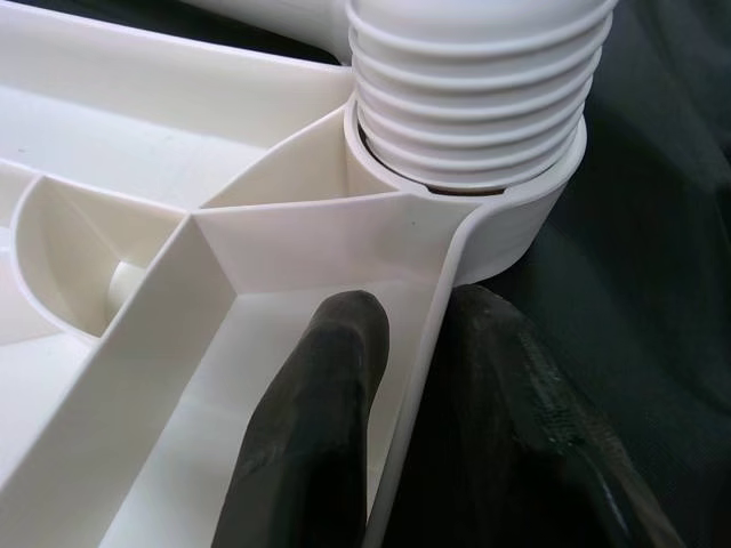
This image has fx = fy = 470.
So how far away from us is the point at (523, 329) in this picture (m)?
0.073m
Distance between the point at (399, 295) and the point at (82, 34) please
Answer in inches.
5.6in
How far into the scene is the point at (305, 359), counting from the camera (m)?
0.069m
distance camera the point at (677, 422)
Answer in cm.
10.3cm
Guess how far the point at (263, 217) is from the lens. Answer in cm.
11.2cm
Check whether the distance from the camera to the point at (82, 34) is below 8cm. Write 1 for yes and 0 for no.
0
